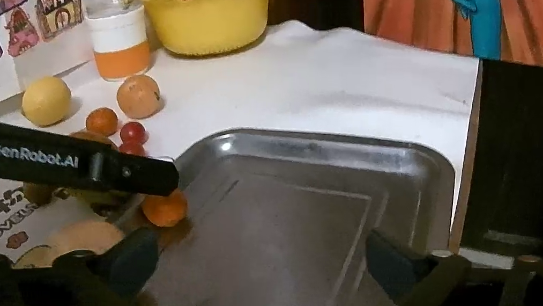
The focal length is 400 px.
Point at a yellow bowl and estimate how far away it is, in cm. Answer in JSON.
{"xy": [205, 24], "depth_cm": 52.1}
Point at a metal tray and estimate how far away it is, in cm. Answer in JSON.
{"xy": [264, 262], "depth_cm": 22.2}
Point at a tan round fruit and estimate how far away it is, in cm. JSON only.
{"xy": [47, 97], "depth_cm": 40.3}
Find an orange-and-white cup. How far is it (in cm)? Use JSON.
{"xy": [118, 34], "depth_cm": 49.7}
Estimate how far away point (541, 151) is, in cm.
75.8
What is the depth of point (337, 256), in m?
0.218
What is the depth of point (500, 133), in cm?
79.3
